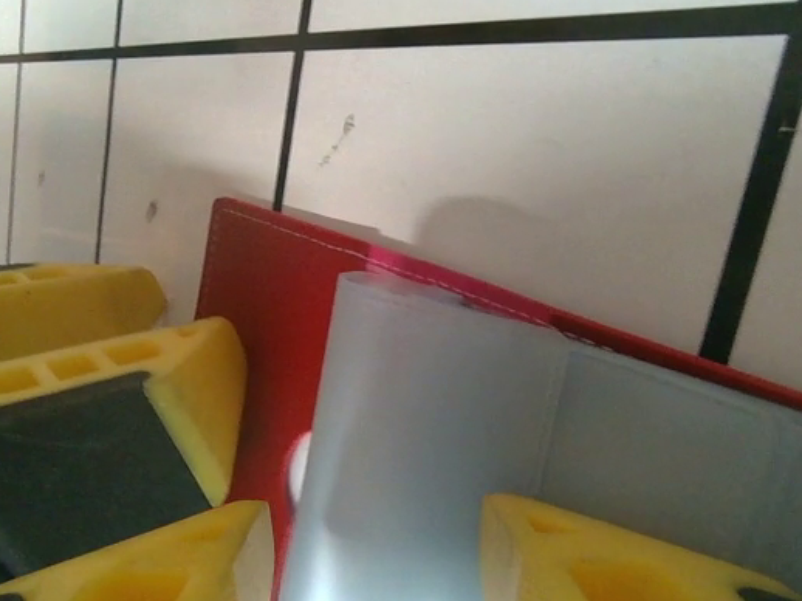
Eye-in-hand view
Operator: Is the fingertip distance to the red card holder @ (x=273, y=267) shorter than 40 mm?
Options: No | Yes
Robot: No
